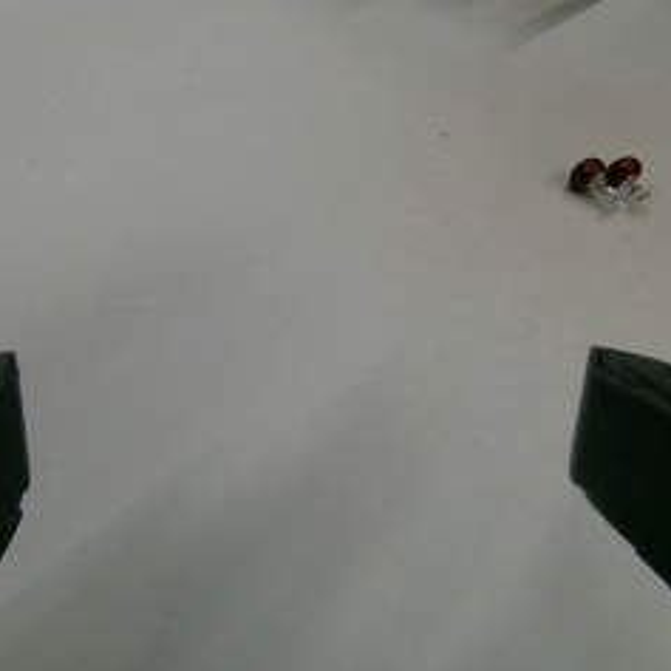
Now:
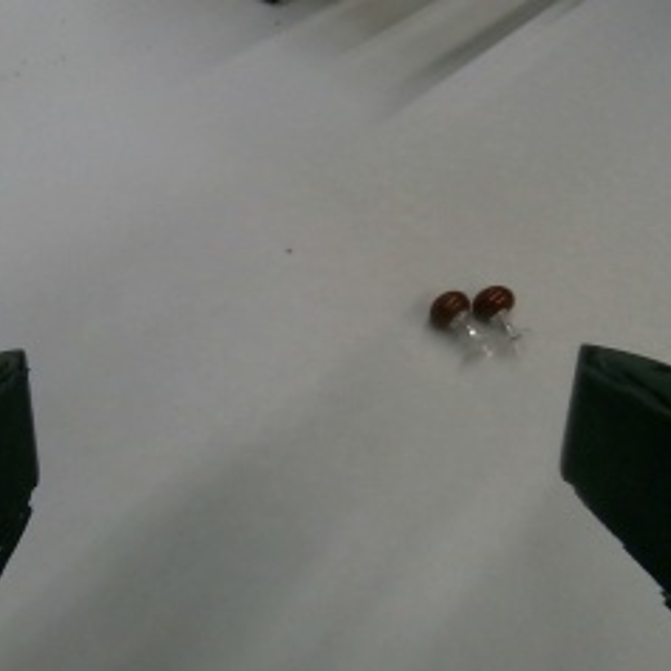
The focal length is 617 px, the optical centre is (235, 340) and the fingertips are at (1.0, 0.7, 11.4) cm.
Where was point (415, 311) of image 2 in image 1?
[556, 176]
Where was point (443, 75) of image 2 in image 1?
[557, 21]
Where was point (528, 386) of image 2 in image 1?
[658, 231]
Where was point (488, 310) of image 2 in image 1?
[619, 175]
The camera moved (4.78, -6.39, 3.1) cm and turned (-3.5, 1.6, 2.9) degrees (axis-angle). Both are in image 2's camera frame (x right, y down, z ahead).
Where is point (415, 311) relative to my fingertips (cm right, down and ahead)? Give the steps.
Same point in image 1: (556, 176)
Lens distortion: small
Corrected for the turn = (556, 176) rotated by (3.5, -1.6, -2.9) degrees = (531, 122)
Disparity in y = 122 - 311 = -189 px
Pixels from centre = 122 - 340 = -218 px
Depth = (focal length · move down - pixels from centre · move ahead) / disparity = (617 · (-6.39) - (-218) · 3.1) / (-189) = (-3942.63 - (-675.8)) / (-189) = -3266.83 / (-189) = 17.3 cm
Right of the camera = (x - centre x) · depth / focal length = (415 - 235) · 17.3 / 617 = 5.0 cm
Down from the camera = (y - centre y) · depth / focal length = (311 - 340) · 17.3 / 617 = -0.8 cm
From the fingertips = (right, down, depth) - fingertips = (5.0, -0.8, 17.3) - (1.0, 0.7, 11.4) = (4.0, -1.5, 5.9) cm
Would closing now pinch that exact spot? no
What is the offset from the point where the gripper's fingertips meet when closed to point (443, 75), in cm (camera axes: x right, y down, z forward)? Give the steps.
Same point in image 1: (557, 21)
Lens distortion: small
Corrected for the turn = (557, 21) rotated by (3.5, -1.6, -2.9) degrees = (528, -40)
Disparity in y = -40 - 75 = -115 px
Pixels from centre = -40 - 340 = -380 px
Depth = (focal length · move down - pixels from centre · move ahead) / disparity = (617 · (-6.39) - (-380) · 3.1) / (-115) = (-3942.63 - (-1178)) / (-115) = -2764.63 / (-115) = 24.0 cm
Right of the camera = (x - centre x) · depth / focal length = (443 - 235) · 24.0 / 617 = 8.1 cm
Down from the camera = (y - centre y) · depth / focal length = (75 - 340) · 24.0 / 617 = -10.3 cm
From the fingertips = (right, down, depth) - fingertips = (8.1, -10.3, 24.0) - (1.0, 0.7, 11.4) = (7.1, -11.0, 12.6) cm
Would closing now pinch that exact spot? no
